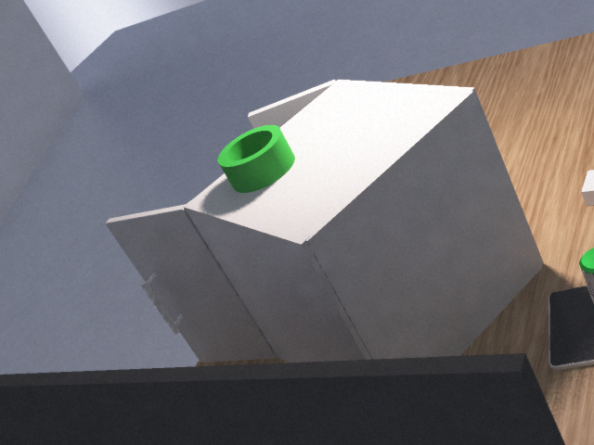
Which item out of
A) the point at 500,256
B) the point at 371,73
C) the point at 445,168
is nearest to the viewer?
the point at 445,168

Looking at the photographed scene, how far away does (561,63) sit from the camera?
6.191 ft

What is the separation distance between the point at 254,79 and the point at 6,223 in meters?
1.568

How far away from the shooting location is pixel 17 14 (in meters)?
5.789

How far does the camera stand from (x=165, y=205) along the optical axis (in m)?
4.056

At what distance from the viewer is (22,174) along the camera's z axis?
17.054 feet

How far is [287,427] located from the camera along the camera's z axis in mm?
870

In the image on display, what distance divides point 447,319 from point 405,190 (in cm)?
21.7

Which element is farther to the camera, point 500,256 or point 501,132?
point 501,132

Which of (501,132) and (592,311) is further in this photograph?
(501,132)

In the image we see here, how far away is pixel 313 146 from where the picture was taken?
1313 mm

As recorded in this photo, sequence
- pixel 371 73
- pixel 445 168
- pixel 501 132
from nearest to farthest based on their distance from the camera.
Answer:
pixel 445 168
pixel 501 132
pixel 371 73

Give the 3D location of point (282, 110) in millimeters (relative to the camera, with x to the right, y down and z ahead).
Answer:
(-25, -192, 1516)

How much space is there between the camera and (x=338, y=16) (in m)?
5.120

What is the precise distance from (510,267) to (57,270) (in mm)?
3033

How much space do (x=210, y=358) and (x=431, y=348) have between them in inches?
18.21

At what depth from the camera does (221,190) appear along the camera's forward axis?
133.4cm

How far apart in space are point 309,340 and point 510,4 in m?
3.229

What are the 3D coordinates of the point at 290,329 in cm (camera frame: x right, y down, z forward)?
(-0.9, 16.4, 135.1)

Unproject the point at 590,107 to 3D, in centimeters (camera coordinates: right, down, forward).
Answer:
(56.5, -22.2, 169.6)

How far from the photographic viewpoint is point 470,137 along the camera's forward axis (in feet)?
4.065

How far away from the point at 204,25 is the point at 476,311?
5.264 metres
